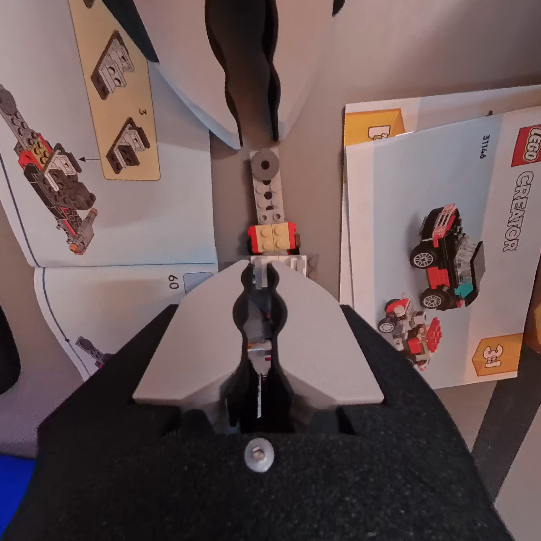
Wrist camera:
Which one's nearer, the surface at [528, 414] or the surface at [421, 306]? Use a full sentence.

Of the surface at [528, 414] and the surface at [421, 306], the one in front from the camera's view is the surface at [421, 306].

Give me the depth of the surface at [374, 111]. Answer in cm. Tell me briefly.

The surface at [374, 111] is at a depth of 14.6 cm.

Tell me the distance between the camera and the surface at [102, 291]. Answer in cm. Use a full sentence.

The surface at [102, 291] has a depth from the camera of 17.7 cm.

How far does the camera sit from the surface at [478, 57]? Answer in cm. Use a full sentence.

In camera coordinates, the surface at [478, 57] has a depth of 14.0 cm.

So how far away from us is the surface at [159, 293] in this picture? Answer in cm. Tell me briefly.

The depth of the surface at [159, 293] is 17.8 cm.

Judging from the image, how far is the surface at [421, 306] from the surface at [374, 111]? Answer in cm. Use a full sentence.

The distance of the surface at [421, 306] from the surface at [374, 111] is about 13.4 cm.

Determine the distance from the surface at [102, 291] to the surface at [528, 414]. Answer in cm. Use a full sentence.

The distance from the surface at [102, 291] to the surface at [528, 414] is 37.8 cm.

